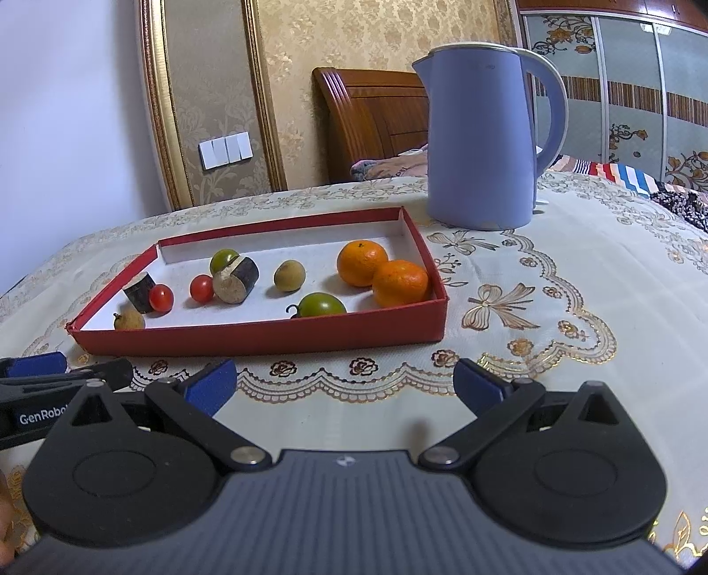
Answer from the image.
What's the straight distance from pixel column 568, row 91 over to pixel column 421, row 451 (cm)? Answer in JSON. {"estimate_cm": 373.9}
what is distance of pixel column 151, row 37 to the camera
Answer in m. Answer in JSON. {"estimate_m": 0.651}
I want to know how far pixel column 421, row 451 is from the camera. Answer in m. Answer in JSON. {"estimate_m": 0.147}
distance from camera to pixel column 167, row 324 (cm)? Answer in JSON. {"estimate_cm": 27.5}
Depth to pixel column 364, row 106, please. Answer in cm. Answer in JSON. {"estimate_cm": 122.3}
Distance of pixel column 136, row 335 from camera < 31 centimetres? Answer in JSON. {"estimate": true}
